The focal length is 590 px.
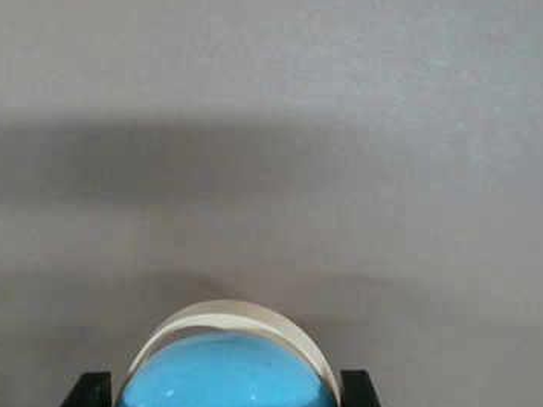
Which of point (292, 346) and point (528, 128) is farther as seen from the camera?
point (528, 128)

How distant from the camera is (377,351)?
21.6 centimetres

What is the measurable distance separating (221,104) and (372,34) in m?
0.057

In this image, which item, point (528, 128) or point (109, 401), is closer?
point (109, 401)

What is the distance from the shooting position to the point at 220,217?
20.9cm

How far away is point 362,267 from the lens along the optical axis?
0.211 m

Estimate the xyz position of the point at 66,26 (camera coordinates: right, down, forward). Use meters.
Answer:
(-0.071, -0.061, 0.200)

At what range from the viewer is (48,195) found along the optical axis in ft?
0.684

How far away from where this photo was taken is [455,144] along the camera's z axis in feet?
0.672

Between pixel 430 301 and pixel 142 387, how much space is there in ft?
0.380

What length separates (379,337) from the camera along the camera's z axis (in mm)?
215

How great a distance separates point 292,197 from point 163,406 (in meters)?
0.095

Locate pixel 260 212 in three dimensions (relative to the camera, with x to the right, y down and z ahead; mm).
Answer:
(-4, 3, 209)

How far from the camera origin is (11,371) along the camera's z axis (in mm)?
218

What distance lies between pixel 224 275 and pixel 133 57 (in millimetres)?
83

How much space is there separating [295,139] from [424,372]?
0.318 ft

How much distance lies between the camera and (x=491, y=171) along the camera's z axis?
20.6 centimetres

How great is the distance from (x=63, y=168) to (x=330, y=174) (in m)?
0.094

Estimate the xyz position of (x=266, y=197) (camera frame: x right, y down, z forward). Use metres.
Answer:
(-0.002, -0.002, 0.208)

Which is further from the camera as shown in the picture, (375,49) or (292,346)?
(375,49)

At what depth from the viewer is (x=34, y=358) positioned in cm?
21.7
